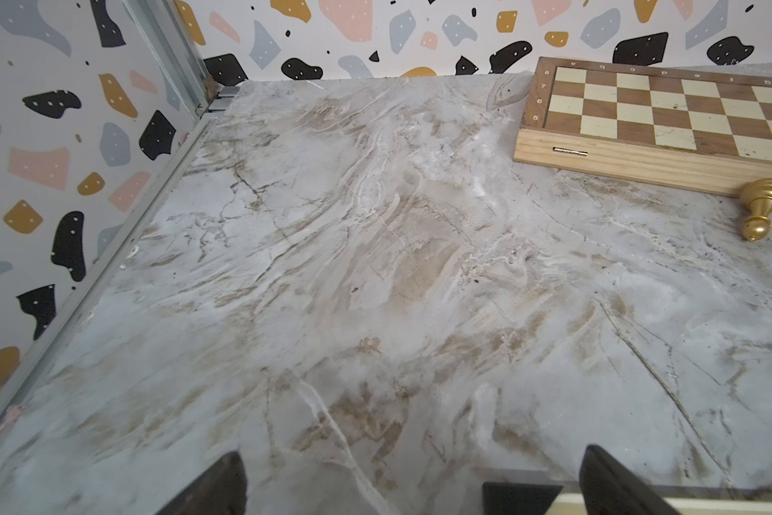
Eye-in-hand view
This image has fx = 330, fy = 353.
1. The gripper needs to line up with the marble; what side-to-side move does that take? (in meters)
Left: 0.010 m
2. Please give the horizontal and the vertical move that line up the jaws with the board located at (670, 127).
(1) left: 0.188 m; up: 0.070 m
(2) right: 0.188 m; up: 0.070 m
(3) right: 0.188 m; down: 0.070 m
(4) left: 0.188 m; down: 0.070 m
2
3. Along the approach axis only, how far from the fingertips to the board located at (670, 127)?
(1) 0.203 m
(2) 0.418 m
1
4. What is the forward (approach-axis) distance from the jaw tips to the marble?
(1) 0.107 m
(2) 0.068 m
1
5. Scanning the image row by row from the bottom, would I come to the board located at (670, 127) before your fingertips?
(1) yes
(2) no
2
